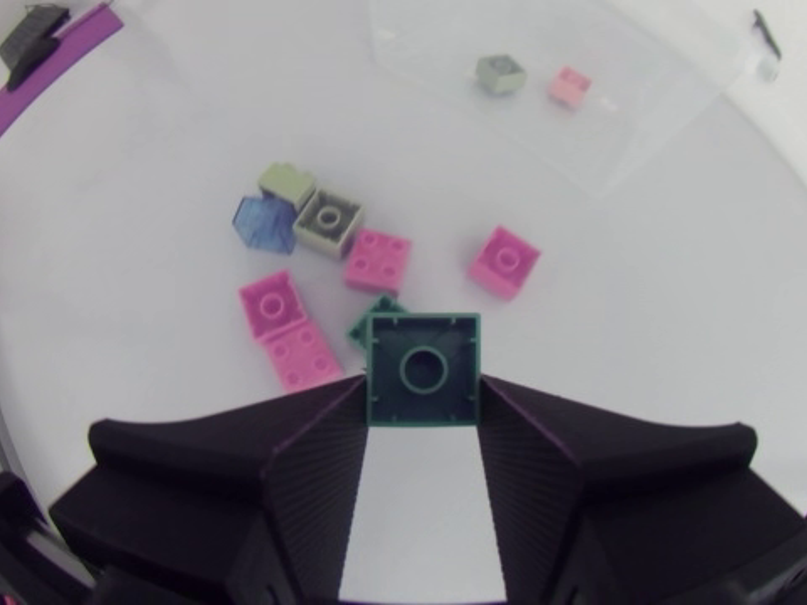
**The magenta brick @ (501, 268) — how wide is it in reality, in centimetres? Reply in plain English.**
Best guess: 3.0 cm.

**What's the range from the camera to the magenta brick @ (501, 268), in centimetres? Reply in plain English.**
Around 21.7 cm.

